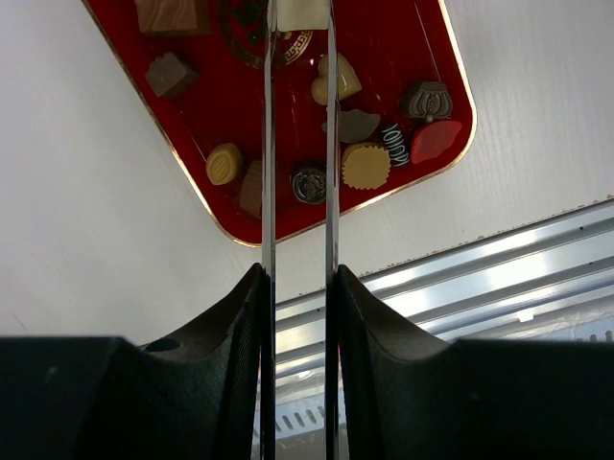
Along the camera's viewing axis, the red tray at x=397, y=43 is 0.212m out.
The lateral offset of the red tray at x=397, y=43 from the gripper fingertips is 0.055m right.
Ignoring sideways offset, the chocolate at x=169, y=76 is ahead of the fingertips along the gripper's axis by 0.115m.
